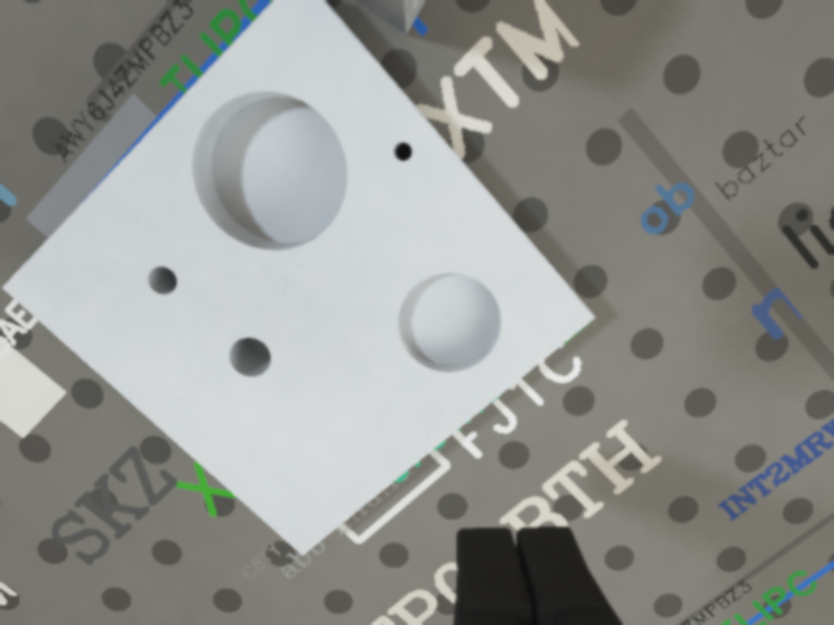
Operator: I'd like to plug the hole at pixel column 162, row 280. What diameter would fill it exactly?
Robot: 7 mm
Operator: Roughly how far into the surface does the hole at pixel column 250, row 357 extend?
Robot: 15 mm
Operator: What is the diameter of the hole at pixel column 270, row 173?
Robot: 37 mm
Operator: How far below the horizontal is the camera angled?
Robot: 75°
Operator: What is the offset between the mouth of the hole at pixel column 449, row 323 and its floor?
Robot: 6 mm
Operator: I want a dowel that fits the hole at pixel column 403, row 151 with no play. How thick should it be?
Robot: 4 mm
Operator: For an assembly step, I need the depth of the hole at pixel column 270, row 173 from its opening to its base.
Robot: 14 mm
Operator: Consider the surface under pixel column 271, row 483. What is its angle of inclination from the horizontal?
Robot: 0°
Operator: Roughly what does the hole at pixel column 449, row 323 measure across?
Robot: 27 mm
